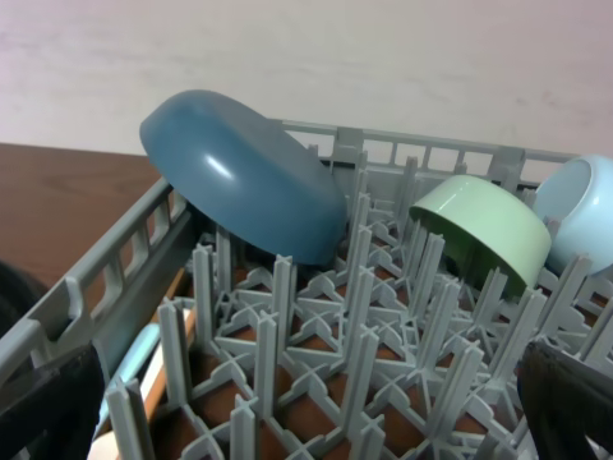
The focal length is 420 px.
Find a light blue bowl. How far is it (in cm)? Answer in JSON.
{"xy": [600, 203], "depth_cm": 33.9}
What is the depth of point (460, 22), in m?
0.494
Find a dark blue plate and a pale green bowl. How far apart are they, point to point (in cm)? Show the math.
Dark blue plate: at (244, 166), depth: about 28.3 cm
Pale green bowl: at (485, 230), depth: about 29.5 cm
Difference in the image plane: about 17.6 cm
Depth difference = 29.5 - 28.3 = 1.2 cm
Distance = sqrt(difference in the image plane^2 + depth difference^2) = sqrt(17.6^2 + 1.2^2) = 17.6 cm
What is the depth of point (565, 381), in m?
0.075
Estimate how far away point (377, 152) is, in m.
0.497
